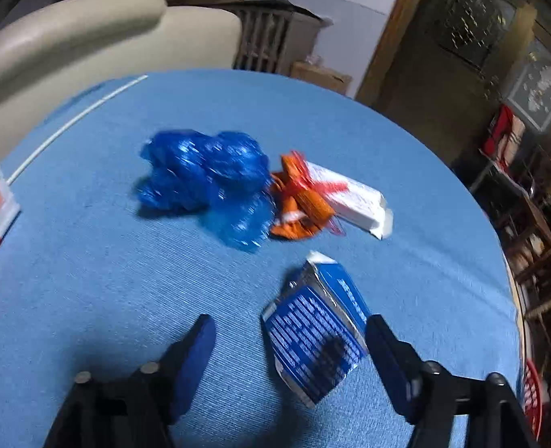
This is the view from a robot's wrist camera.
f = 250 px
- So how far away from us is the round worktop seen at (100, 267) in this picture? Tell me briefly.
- Depth: 6 in.
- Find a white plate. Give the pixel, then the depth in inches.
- I can't see the white plate here.
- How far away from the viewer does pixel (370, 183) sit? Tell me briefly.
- It's about 11 in away.
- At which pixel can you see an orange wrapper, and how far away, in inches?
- (301, 199), 8 in
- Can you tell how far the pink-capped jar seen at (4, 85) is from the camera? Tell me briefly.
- There isn't a pink-capped jar in this view.
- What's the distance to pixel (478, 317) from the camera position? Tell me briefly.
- About 7 in.
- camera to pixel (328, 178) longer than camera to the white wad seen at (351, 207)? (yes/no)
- This image doesn't seem to have a white wad in it.
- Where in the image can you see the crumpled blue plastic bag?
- (205, 174)
